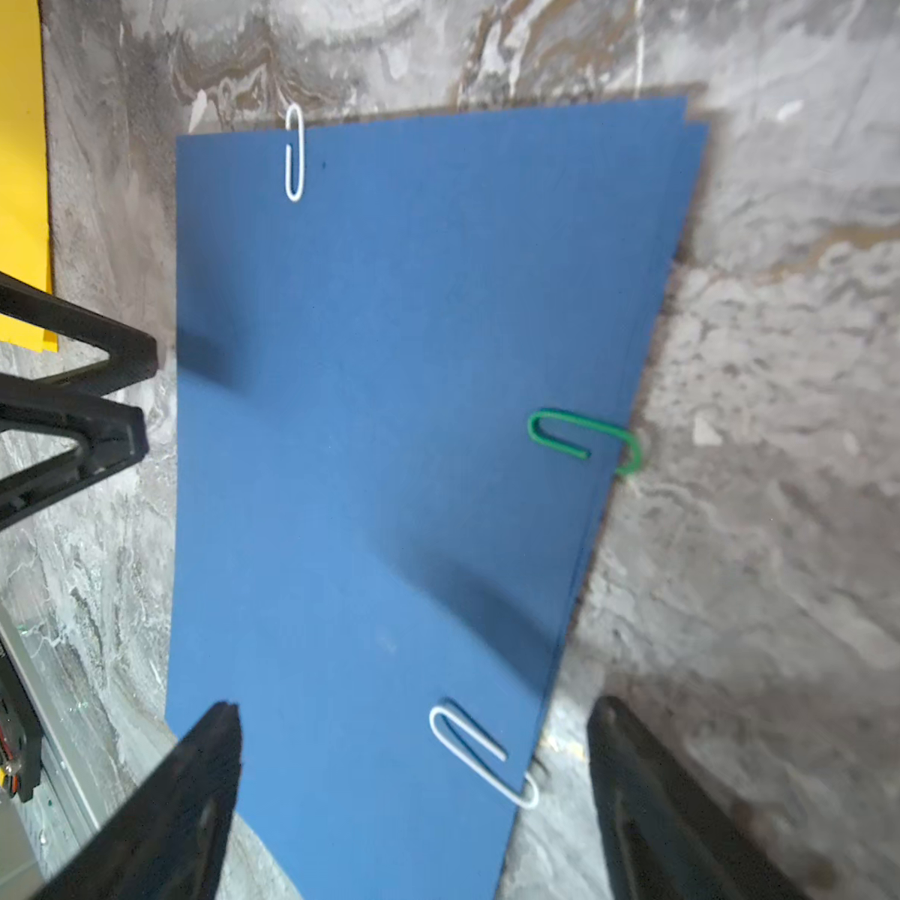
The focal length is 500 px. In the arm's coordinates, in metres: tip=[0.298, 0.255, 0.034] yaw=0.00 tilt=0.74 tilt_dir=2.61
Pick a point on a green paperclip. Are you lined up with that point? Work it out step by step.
Green paperclip: at (575, 451)
Where the gripper would land, going straight down: (486, 674)
Error right in the picture ≈ 0.019 m
Error up in the picture ≈ 0.049 m
Picture right, in the arm's axes = (cos(yaw), sin(yaw)) = (cos(0.00), sin(0.00)) = (1.000, 0.000)
Picture up, in the arm's axes = (-sin(yaw), cos(yaw)) = (0.000, 1.000)
Move = error right × picture right + error up × picture up = 0.019 × (1.000, 0.000) + 0.049 × (0.000, 1.000) = (0.019, 0.049) m
New position = tip + move = (0.298, 0.255) + (0.019, 0.049) = (0.317, 0.304) m
Distance to move = √(0.019² + 0.049²) = 0.053 m
Lined up (within 0.02 m)? 0.053 ≥ 0.02, so no
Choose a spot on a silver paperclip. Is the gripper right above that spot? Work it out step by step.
Silver paperclip: at (440, 710)
Where the gripper would land, going straight down: (486, 674)
Error right in the picture ≈ -0.012 m
Error up in the picture ≈ -0.013 m
Picture right, in the arm's axes = (cos(yaw), sin(yaw)) = (cos(0.00), sin(0.00)) = (1.000, 0.000)
Picture up, in the arm's axes = (-sin(yaw), cos(yaw)) = (0.000, 1.000)
Move = error right × picture right + error up × picture up = -0.012 × (1.000, 0.000) + (-0.013) × (0.000, 1.000) = (-0.012, -0.013) m
New position = tip + move = (0.298, 0.255) + (-0.012, -0.013) = (0.286, 0.242) m
Distance to move = √((-0.012)² + (-0.013)²) = 0.018 m
Lined up (within 0.02 m)? 0.018 < 0.02, so yes
